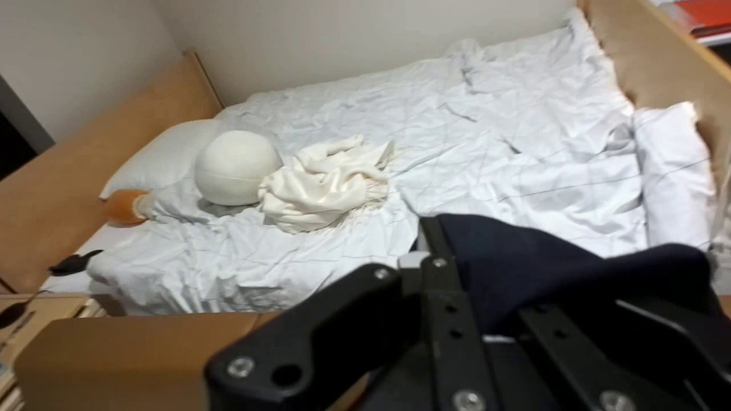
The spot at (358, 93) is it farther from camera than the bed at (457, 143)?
Yes
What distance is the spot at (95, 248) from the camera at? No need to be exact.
173 centimeters
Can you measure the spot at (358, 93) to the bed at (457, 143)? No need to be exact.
84 centimeters
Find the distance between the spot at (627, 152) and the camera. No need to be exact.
109 centimeters
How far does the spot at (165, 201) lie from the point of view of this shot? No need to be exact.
171 centimeters
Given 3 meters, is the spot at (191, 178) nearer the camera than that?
Yes
